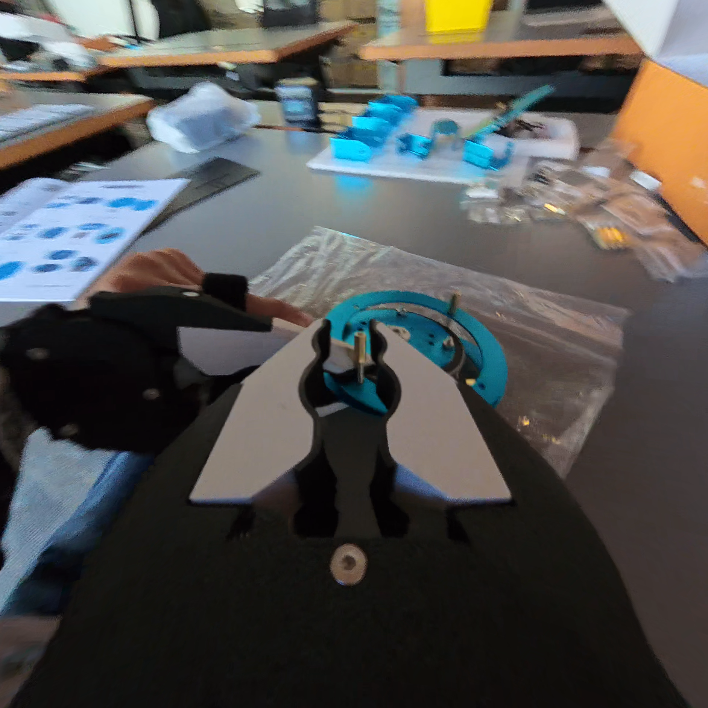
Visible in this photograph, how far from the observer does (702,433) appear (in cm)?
18.2

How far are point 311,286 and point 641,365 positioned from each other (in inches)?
10.65

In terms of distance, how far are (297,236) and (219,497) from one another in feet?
1.13

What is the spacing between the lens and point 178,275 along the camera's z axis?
0.583 feet

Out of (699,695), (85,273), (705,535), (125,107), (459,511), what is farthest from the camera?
(125,107)

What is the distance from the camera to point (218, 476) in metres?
0.07

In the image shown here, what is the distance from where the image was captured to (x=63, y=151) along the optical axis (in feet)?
2.71

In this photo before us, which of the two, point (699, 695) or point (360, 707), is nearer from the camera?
point (360, 707)

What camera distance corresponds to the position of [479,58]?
1078 mm

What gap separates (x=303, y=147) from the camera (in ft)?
1.78

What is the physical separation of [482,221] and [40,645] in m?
0.54

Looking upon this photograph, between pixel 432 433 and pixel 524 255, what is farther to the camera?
pixel 524 255

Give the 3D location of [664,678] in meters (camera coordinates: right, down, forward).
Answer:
(0.043, 0.045, 0.041)

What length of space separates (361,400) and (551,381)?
144 mm

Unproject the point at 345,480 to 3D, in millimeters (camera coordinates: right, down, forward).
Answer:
(-6, 78, 186)

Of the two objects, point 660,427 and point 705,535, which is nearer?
point 705,535

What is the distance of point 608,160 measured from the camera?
384 mm

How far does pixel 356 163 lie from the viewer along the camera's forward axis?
1.534 feet

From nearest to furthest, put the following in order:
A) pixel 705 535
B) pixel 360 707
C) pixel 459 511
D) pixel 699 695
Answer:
1. pixel 360 707
2. pixel 459 511
3. pixel 699 695
4. pixel 705 535

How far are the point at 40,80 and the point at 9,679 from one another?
135.61 inches

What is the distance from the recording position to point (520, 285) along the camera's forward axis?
27.5 cm

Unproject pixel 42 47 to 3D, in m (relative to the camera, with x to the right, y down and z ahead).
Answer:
(-2.273, -2.229, 2.220)

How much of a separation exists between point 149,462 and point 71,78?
109.30 inches
